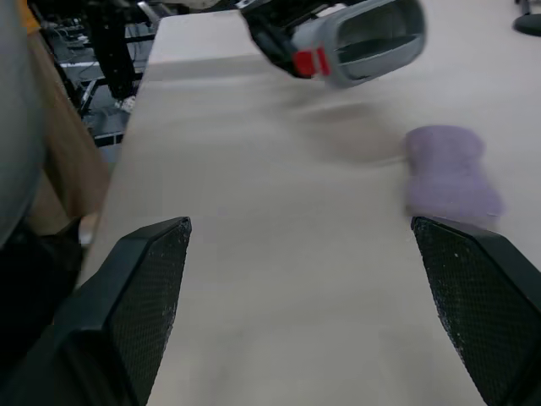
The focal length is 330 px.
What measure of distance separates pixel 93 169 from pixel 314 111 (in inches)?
30.03

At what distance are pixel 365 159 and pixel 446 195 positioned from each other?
0.233ft

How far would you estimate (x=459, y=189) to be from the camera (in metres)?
0.175

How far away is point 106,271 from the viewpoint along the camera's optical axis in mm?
64

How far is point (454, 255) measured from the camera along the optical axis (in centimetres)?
8.0

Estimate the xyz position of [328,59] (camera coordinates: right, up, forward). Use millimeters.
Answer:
(32, 82, 188)

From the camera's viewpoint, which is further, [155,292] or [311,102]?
[311,102]

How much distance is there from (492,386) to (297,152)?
19.7 cm

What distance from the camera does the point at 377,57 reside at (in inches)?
7.37

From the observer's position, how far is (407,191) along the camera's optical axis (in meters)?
0.201

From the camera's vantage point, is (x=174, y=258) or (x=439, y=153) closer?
(x=174, y=258)

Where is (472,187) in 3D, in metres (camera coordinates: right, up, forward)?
(0.107, 0.009, 0.176)

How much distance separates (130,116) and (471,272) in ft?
1.087

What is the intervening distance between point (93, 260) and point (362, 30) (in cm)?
20.9

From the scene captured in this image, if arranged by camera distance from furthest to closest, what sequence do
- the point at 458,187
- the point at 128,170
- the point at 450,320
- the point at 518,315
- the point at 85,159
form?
1. the point at 85,159
2. the point at 128,170
3. the point at 458,187
4. the point at 450,320
5. the point at 518,315

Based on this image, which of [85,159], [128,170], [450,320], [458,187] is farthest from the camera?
[85,159]

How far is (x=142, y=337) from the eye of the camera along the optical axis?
66mm

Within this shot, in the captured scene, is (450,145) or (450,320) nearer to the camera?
(450,320)

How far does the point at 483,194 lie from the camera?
0.575 feet

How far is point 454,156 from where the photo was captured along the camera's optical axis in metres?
0.198

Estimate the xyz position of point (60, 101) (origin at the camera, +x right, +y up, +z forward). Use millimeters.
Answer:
(-494, 239, 760)

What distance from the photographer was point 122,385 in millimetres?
61

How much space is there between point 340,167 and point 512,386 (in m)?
0.181
